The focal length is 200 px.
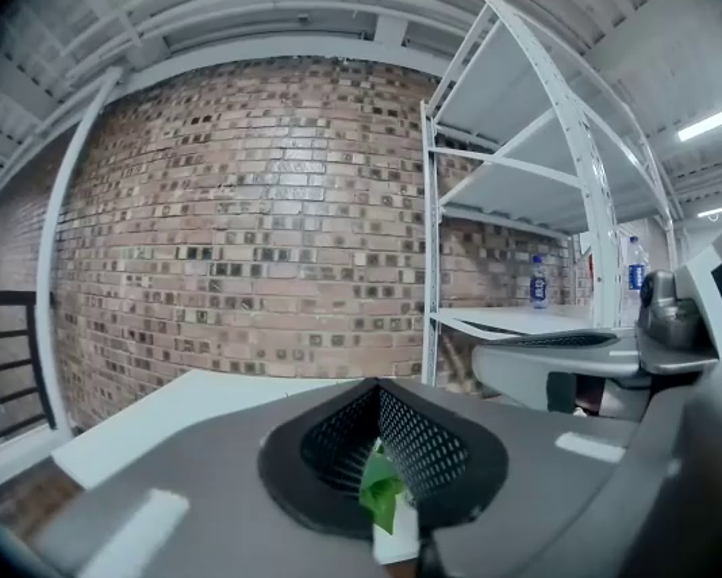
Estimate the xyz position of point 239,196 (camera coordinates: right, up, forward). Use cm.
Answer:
(-47.2, 34.9, 69.3)

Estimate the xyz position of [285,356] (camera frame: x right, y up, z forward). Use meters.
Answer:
(-0.273, -0.244, 0.706)

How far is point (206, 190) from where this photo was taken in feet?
2.22

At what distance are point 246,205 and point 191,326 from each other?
0.51 m

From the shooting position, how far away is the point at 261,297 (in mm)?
700

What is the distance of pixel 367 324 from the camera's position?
0.74 m

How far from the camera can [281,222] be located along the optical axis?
71.0 cm

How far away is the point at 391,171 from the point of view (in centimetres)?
75.4

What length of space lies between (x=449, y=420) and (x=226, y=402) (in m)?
0.68

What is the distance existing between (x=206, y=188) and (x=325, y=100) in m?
0.65

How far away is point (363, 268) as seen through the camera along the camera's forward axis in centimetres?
73.9

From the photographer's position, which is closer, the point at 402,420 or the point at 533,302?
the point at 402,420

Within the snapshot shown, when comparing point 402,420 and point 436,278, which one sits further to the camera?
point 436,278

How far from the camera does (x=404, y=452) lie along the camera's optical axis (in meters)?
0.08

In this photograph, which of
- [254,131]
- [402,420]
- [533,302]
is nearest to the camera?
[402,420]

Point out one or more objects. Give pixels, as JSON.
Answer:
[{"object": "green leaf", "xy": [381, 498]}]

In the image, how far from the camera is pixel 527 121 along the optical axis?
21.89 inches

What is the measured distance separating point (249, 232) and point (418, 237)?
64.2 cm
